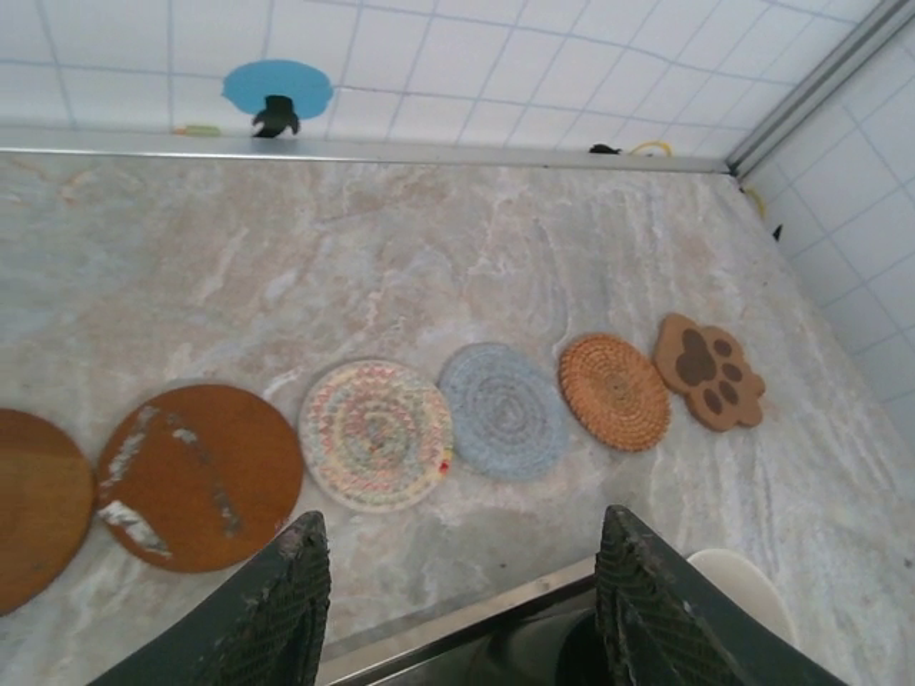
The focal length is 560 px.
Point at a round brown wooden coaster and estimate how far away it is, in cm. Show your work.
Pixel: (46, 475)
Edges: (47, 422), (47, 586)
Span in pixels = 586 - 422 = 164 px
Actual span ≈ 8.5 cm
Distance = focal length * actual span / span in pixels = 560 * 8.5 / 164 = 29.0 cm
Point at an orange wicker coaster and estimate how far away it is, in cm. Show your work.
Pixel: (615, 392)
Edges: (570, 346), (661, 437)
Span in pixels = sqrt((661 - 570)^2 + (437 - 346)^2) = 129 px
Actual span ≈ 10.6 cm
Distance = focal length * actual span / span in pixels = 560 * 10.6 / 129 = 46.0 cm
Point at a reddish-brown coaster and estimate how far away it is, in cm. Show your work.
Pixel: (202, 468)
Edges: (200, 385), (200, 570)
Span in pixels = 570 - 385 = 185 px
Actual span ≈ 10.8 cm
Distance = focal length * actual span / span in pixels = 560 * 10.8 / 185 = 32.7 cm
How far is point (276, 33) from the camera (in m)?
0.42
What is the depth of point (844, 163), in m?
0.69
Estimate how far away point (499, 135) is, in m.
0.60
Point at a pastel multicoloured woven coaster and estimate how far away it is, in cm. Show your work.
Pixel: (373, 420)
Edges: (375, 360), (375, 512)
Span in pixels = 512 - 360 = 152 px
Actual span ≈ 10.5 cm
Distance = focal length * actual span / span in pixels = 560 * 10.5 / 152 = 38.7 cm
